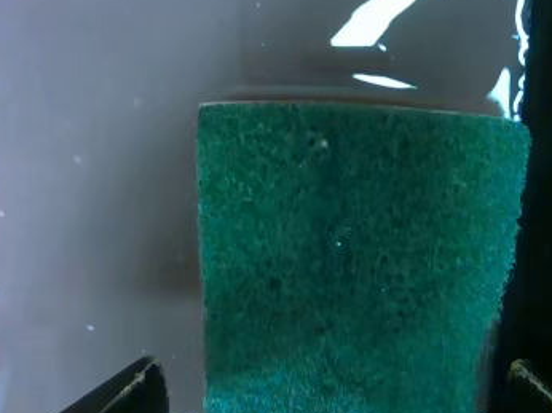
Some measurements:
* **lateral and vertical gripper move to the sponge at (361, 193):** right 0.2 inches / up 1.5 inches
